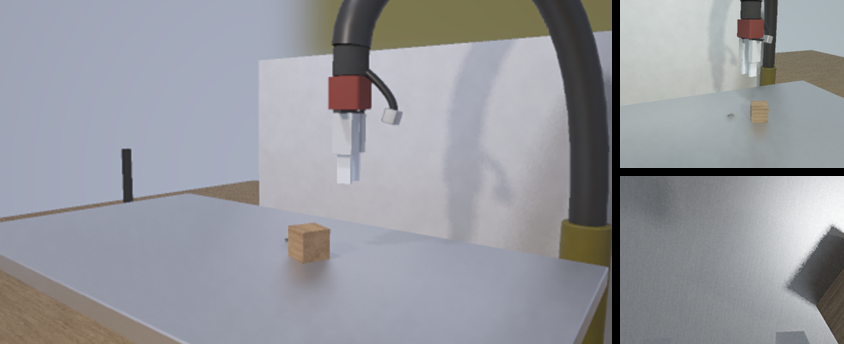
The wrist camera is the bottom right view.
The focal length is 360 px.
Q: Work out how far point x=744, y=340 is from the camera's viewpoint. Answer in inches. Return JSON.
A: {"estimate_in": 9.5}
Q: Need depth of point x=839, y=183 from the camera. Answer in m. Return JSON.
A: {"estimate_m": 0.210}
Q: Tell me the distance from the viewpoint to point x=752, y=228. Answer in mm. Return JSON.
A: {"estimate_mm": 216}
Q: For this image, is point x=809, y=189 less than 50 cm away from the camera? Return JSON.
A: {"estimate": true}
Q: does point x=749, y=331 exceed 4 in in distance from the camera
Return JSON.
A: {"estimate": true}
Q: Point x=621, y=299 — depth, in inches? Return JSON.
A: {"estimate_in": 9.0}
